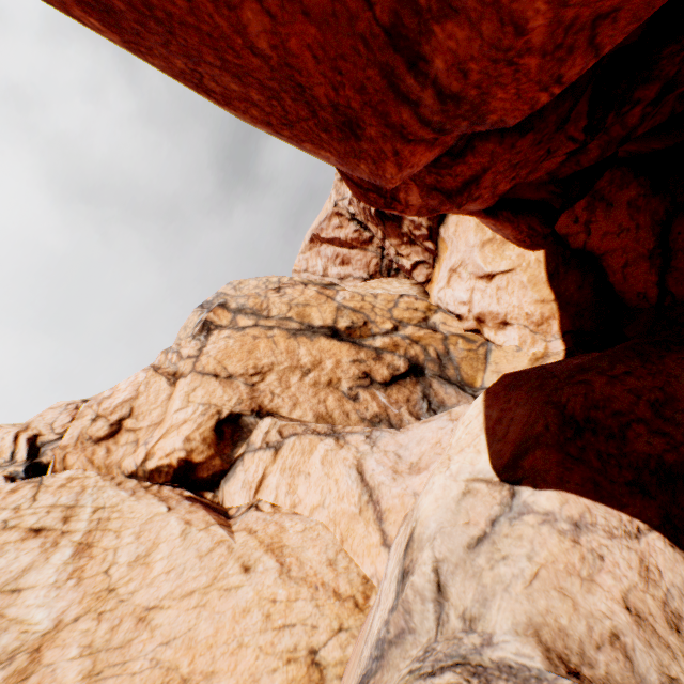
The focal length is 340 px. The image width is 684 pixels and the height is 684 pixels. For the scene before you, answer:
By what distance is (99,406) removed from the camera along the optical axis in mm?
18172

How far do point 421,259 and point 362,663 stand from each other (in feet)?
82.2

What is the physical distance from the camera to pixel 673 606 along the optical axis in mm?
3215

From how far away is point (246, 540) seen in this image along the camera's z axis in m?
9.96

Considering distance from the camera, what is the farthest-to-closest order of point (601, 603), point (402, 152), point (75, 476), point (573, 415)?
point (75, 476) > point (573, 415) > point (601, 603) > point (402, 152)

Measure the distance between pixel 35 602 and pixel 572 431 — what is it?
44.5 feet

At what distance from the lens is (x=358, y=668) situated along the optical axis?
160 inches

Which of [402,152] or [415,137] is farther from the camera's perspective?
[402,152]

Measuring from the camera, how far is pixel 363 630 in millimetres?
5508

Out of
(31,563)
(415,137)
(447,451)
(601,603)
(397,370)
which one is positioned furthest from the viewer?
(397,370)

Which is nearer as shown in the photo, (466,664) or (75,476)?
(466,664)

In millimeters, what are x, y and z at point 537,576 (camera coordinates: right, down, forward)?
(1908, 2295, 3346)

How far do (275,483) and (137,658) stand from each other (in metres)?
5.90

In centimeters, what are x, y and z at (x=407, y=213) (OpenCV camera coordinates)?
(110, -216, 574)

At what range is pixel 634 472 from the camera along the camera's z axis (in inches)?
151

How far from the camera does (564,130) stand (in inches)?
232

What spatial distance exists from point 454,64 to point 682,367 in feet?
15.5

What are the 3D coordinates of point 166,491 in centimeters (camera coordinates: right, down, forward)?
(-708, 600, 1377)

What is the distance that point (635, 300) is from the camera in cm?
1538

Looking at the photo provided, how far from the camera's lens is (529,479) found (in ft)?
12.3

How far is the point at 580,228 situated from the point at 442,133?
1759 cm

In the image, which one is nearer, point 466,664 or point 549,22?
point 549,22

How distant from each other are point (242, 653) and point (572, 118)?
12.1 m
